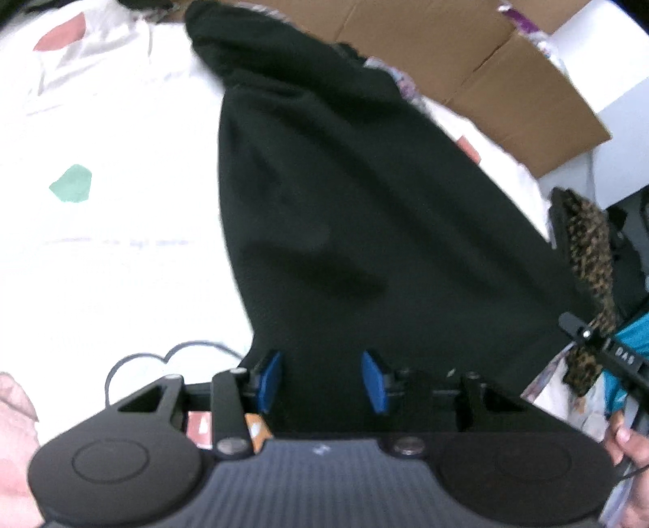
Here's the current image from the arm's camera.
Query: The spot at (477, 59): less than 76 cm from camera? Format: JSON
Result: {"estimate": true}
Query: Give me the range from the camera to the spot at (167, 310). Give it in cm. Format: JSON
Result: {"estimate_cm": 16.5}
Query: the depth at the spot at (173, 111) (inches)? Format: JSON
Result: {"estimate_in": 8.4}
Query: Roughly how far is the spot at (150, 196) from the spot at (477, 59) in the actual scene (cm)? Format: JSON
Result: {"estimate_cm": 48.3}
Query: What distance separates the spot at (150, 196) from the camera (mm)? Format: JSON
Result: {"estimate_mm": 182}
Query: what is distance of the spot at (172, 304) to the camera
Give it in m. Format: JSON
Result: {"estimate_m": 0.167}
